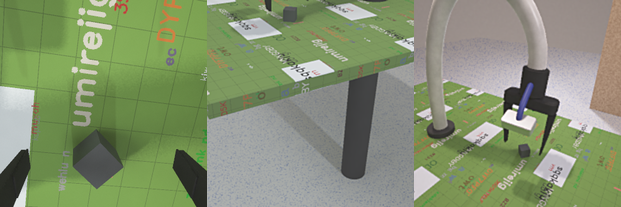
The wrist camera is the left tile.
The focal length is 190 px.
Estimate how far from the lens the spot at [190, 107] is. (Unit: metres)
0.172
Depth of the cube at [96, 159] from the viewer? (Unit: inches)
5.5
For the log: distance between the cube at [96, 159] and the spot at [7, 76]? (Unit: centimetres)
9.4
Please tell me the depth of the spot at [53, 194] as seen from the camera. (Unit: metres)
0.173
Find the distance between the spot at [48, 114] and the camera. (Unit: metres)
0.154
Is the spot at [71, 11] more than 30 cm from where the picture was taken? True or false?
false
